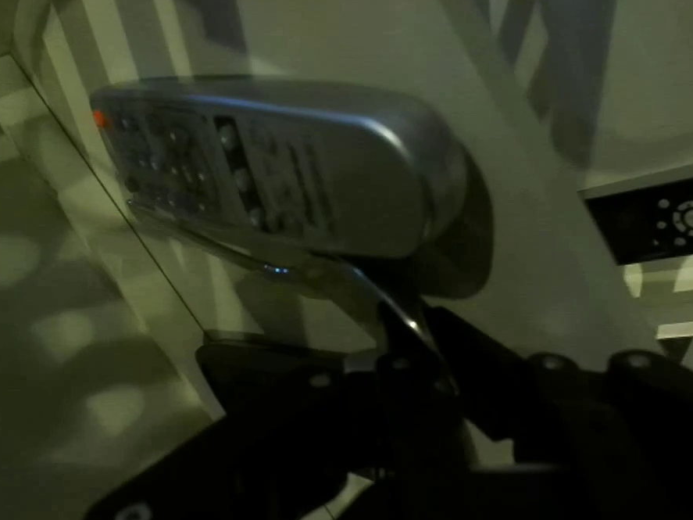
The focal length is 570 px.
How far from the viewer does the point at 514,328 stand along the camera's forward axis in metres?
0.158

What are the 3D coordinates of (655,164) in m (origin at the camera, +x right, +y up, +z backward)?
(0.221, 0.068, -0.425)

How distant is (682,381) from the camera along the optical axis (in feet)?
0.395

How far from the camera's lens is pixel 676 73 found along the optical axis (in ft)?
1.267

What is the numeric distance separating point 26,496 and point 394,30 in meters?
0.251

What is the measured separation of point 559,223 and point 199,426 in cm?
23.2

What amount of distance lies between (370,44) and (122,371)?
218 mm

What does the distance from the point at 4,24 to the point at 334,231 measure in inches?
8.39

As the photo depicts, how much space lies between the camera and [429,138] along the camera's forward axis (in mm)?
124

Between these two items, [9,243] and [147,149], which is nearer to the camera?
[147,149]

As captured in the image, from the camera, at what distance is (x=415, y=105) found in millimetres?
129

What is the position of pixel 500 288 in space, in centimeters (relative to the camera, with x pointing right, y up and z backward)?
(4.0, -0.8, -15.3)

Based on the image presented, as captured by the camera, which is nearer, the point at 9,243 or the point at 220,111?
the point at 220,111

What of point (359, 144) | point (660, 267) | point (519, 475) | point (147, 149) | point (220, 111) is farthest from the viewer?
point (660, 267)

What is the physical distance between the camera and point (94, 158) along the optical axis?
0.282m

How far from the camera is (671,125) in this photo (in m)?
0.404

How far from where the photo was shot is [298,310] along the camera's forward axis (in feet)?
0.751
